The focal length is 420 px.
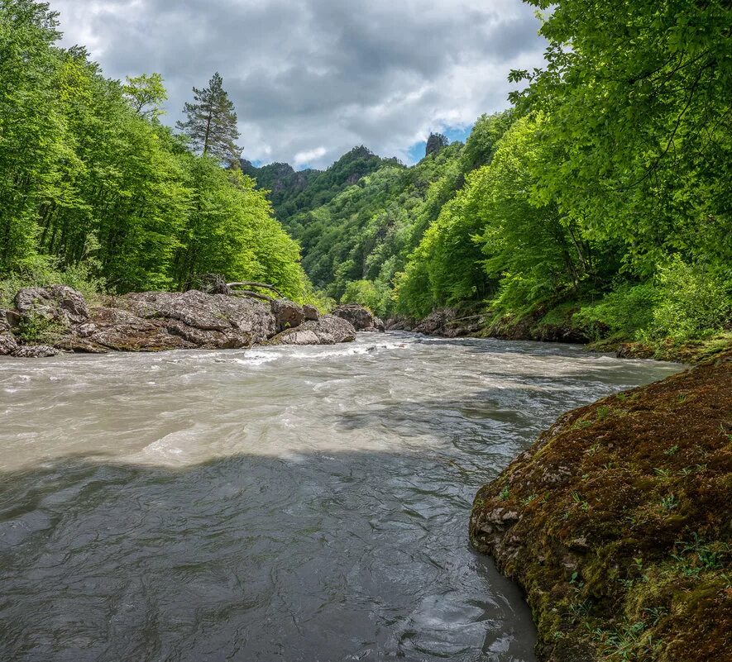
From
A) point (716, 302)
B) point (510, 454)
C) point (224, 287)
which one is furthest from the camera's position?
point (224, 287)

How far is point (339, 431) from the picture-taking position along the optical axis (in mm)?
6273

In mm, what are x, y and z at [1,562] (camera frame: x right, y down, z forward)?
(-2537, 1611, 2938)

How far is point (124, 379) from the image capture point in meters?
9.77

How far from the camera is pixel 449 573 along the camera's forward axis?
9.64ft

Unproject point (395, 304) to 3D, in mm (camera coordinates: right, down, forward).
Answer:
(4415, -3925, 62625)

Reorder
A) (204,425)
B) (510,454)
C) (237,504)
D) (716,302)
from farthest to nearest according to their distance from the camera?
(716,302), (204,425), (510,454), (237,504)

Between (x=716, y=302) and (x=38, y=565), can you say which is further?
(x=716, y=302)

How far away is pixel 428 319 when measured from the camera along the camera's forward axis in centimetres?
4566

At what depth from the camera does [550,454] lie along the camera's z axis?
3.34 m

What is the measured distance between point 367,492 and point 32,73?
20.7m

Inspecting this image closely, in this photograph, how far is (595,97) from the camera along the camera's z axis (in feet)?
18.6

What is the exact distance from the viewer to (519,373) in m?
11.9

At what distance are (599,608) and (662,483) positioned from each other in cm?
84

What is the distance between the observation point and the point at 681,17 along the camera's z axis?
13.1 feet

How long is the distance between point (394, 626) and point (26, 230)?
67.4 feet

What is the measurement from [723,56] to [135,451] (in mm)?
7942

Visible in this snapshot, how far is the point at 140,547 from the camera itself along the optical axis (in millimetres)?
3174

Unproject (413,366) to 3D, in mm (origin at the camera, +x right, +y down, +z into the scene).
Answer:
(1534, 1157, 13742)

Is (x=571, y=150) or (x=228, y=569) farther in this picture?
(x=571, y=150)

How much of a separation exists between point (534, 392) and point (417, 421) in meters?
3.60

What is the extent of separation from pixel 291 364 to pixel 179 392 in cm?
535

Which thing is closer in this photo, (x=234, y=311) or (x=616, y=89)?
(x=616, y=89)
